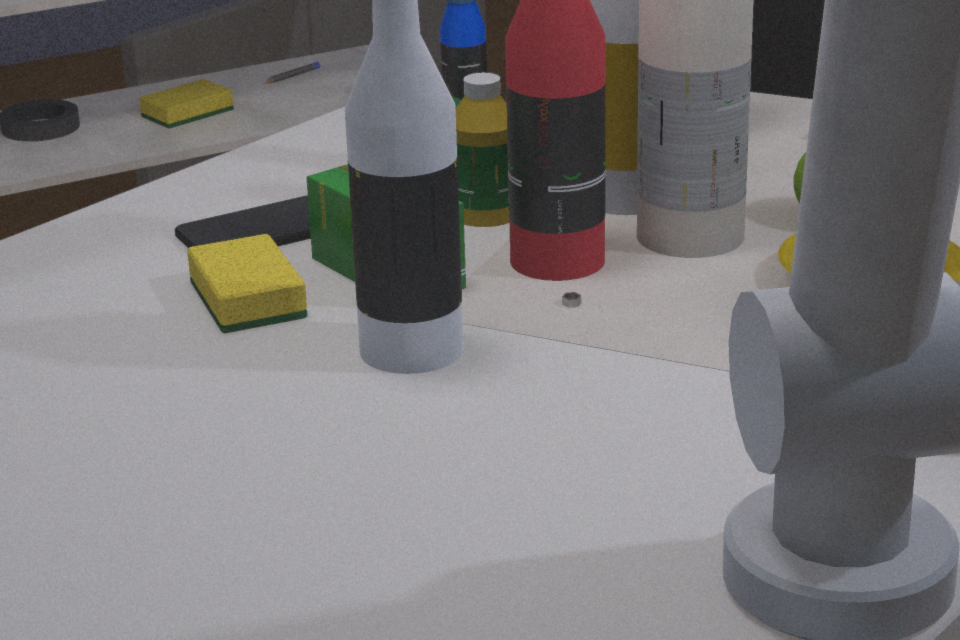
Which of the spot at (742, 465) and the bottle at (483, 152) is at the front, depth-wise? Format: JSON
Answer:
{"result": "spot at (742, 465)"}
The spot at (454, 48) further away than the sponge at (247, 283)? Format: JSON
Answer:
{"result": true}
Which is closer to where the photo was taken from, the nut at (571, 299) or the spot at (958, 166)? Format: JSON
Answer:
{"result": "spot at (958, 166)"}
what depth is the spot at (753, 117) at
Report lengths in m. Format: JSON
Answer:
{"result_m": 1.79}
Give the 3D distance separating the spot at (454, 48) and the nut at (571, 299). Report lengths in m. Format: JSON
Answer:
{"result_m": 0.43}
ok so the spot at (480, 30) and the spot at (734, 312), which one is further away from the camera in this shot
Format: JSON
Answer:
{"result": "spot at (480, 30)"}
What's the z-distance of the spot at (97, 595) from the camera in m? Format: JSON
Answer:
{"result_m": 1.09}
